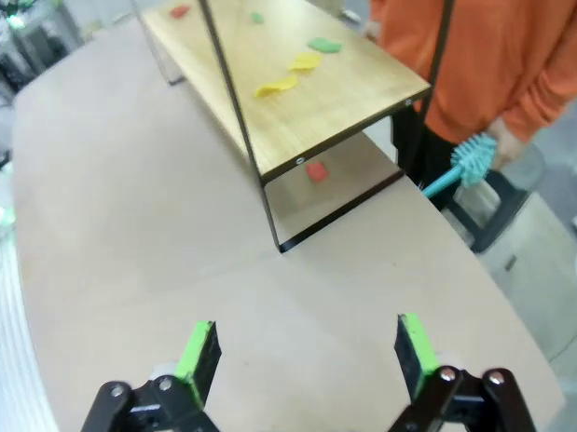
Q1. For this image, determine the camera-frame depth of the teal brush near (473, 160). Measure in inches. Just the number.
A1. 22.9

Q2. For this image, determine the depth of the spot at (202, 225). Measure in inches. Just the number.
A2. 17.2

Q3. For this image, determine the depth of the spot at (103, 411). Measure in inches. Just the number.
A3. 2.9

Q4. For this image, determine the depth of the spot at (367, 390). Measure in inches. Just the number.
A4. 12.8

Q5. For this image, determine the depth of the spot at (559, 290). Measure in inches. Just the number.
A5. 45.1

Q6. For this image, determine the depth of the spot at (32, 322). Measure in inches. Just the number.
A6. 15.3

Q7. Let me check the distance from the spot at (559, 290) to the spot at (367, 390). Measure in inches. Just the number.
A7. 55.7

